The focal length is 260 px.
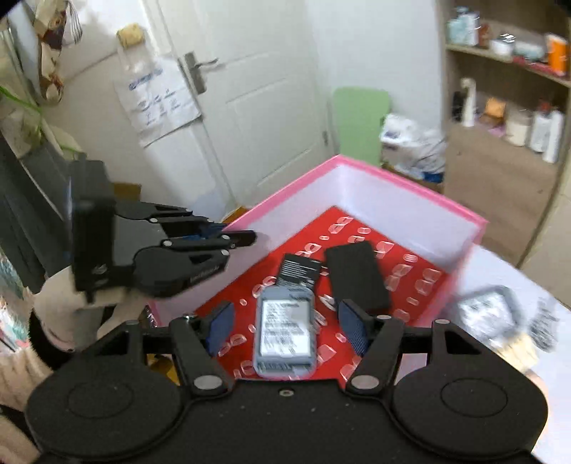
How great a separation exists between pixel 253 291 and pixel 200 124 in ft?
3.42

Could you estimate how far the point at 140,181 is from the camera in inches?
40.53

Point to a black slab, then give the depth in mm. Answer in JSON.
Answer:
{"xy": [357, 274], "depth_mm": 297}

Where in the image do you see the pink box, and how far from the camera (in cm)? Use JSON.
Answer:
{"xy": [410, 185], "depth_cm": 27.6}

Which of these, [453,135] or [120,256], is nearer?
[120,256]

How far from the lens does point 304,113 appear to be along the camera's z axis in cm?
146.8

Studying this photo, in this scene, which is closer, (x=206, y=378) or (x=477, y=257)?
(x=206, y=378)

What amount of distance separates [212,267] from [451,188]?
3.522 feet

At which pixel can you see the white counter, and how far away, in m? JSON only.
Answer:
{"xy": [499, 271], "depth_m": 0.288}

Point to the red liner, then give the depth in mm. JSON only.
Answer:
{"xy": [410, 285], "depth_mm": 291}

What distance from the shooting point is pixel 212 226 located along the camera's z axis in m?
0.29

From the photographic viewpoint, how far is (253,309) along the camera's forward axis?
30.5 centimetres

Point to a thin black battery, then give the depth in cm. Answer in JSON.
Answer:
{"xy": [299, 268], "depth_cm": 32.7}

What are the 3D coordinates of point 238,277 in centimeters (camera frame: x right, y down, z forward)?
(-6.1, 4.0, 33.8)

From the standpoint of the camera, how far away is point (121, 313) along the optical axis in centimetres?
21.0

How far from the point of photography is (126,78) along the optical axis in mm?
758

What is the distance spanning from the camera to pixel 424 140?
1.03 meters

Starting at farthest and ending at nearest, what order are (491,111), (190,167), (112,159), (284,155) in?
(284,155)
(190,167)
(112,159)
(491,111)

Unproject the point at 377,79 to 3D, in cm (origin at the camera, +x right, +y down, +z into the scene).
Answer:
(50.4, -91.6, 119.2)

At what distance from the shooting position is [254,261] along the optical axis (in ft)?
1.14

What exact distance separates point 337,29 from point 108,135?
4.221 feet

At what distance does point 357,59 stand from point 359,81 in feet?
0.47
